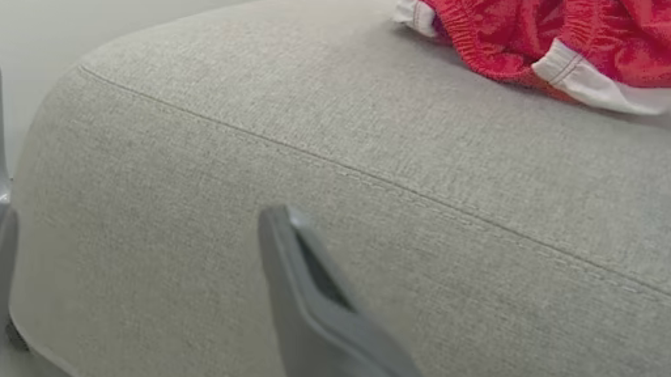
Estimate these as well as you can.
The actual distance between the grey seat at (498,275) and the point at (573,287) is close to 0.028 m.
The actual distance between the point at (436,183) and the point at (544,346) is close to 0.084 m.
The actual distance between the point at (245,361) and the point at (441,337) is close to 0.111 m.
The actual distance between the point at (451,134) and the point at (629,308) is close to 0.111 m.
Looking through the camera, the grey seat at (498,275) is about 0.308 m away.
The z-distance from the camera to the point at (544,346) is 0.300 m.
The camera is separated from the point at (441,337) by 0.312 m.
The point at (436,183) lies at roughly 0.329 m from the camera.
